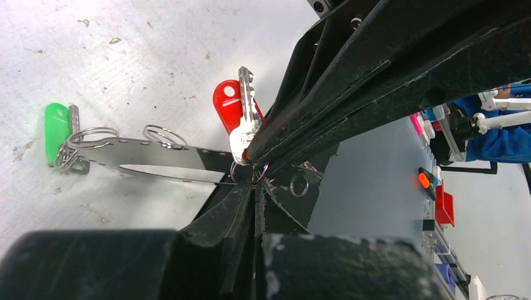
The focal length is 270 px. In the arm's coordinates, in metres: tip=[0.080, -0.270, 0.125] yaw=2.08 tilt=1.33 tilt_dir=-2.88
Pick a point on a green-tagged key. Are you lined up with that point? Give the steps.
Green-tagged key: at (57, 130)
Going straight down, the gripper lands at: (160, 206)
Gap right in the image ≈ -0.083 m
Gap up in the image ≈ 0.043 m
Image right, in the arm's axes = (cos(yaw), sin(yaw)) = (cos(2.08), sin(2.08)) = (-0.487, 0.873)
Image up, in the arm's axes = (-sin(yaw), cos(yaw)) = (-0.873, -0.487)
Move = gap right × image right + gap up × image up = -0.083 × (-0.487, 0.873) + 0.043 × (-0.873, -0.487) = (0.003, -0.093) m
Target = tip + move = (0.080, -0.270) + (0.003, -0.093) = (0.083, -0.363) m
Length of the move = √(0.003² + (-0.093)²) = 0.093 m
Lined up (within 0.02 m)? 0.093 ≥ 0.02, so no
